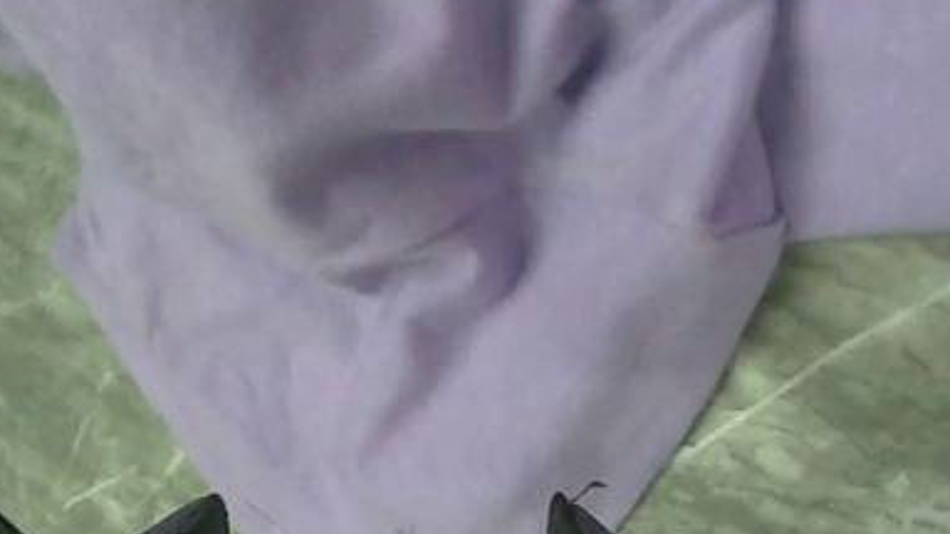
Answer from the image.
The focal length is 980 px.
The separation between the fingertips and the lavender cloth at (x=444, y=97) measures 8 centimeters.
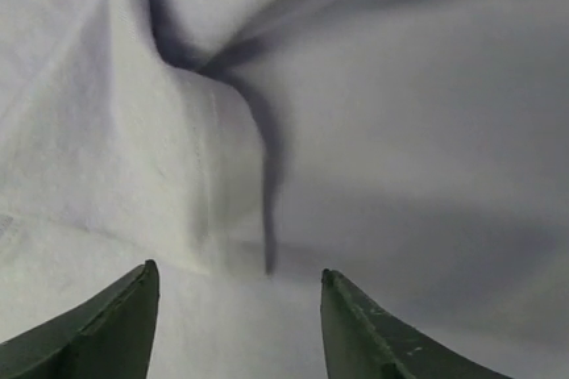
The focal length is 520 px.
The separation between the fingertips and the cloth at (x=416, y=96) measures 8 centimeters.
